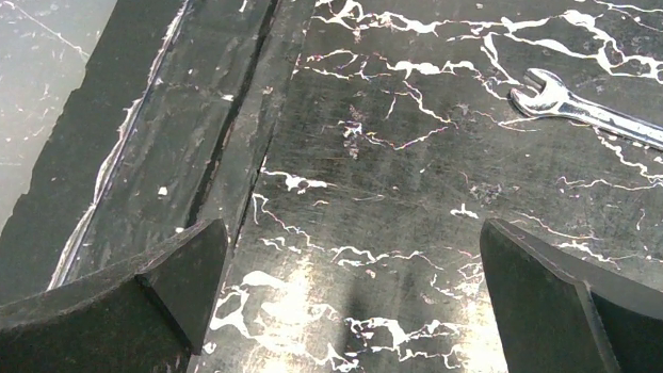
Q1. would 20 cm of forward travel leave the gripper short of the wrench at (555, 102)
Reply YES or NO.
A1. NO

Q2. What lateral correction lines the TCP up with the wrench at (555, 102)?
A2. I'd say 5.2 in to the right.

